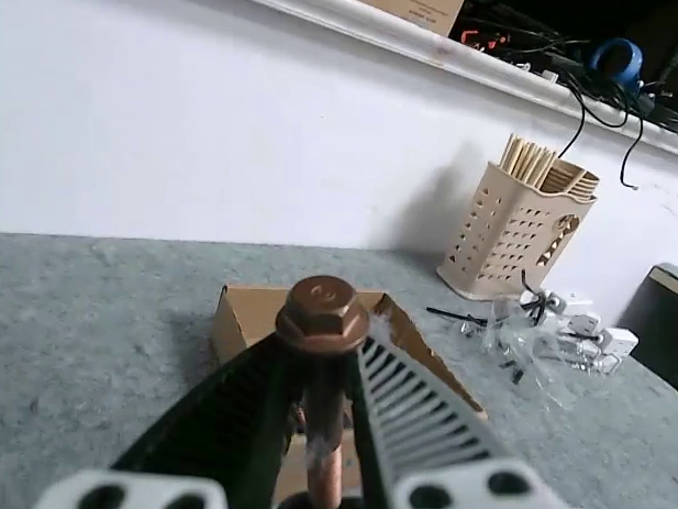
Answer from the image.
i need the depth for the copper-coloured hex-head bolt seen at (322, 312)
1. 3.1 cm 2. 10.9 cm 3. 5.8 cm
2.
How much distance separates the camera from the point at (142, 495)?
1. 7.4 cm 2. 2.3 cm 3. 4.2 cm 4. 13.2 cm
1.
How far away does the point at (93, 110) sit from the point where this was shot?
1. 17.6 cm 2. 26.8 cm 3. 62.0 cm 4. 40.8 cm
4.
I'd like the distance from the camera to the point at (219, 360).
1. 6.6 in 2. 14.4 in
2.
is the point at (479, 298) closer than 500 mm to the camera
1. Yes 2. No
2.
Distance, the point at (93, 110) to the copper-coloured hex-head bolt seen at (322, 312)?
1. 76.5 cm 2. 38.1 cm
2.
